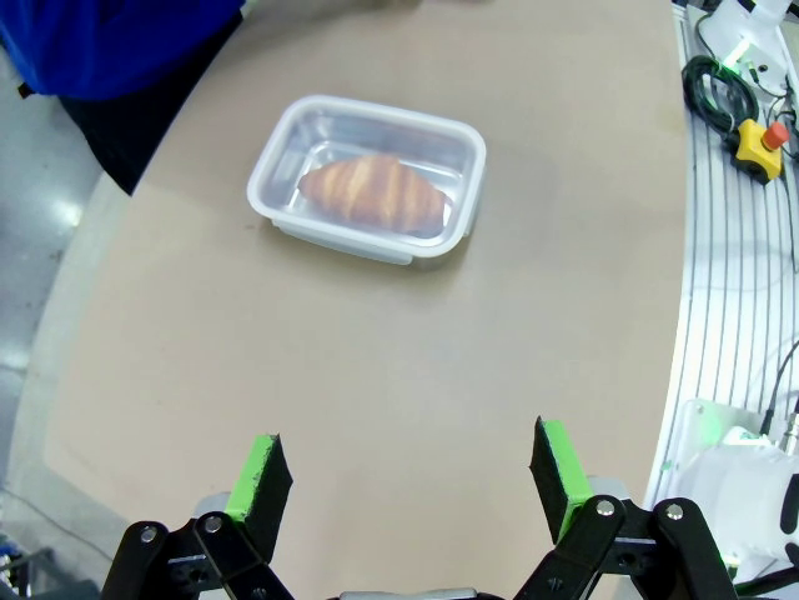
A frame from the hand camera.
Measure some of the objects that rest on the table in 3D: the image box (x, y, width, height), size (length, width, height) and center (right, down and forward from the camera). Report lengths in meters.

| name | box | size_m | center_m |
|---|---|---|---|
| clear plastic food container | [247, 96, 239, 169] | [0.199, 0.140, 0.057] | [-0.028, -0.105, 0.405] |

